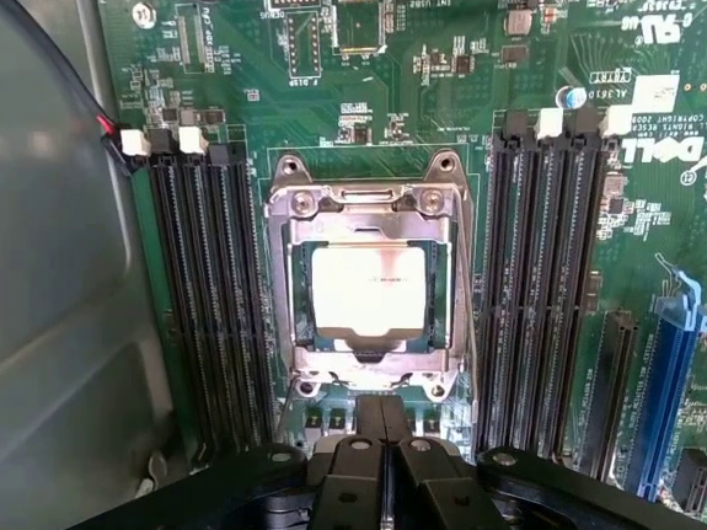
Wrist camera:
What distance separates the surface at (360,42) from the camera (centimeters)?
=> 16.2 centimetres
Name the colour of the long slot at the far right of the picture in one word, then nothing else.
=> Blue
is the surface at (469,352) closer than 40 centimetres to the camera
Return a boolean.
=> true
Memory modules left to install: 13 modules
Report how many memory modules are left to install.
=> There are 13 modules left to install.
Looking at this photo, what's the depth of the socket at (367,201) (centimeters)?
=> 17.5 centimetres
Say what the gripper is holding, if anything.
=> nothing
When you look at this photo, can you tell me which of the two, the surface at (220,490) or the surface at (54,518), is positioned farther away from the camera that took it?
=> the surface at (54,518)
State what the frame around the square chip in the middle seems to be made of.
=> silvery metal
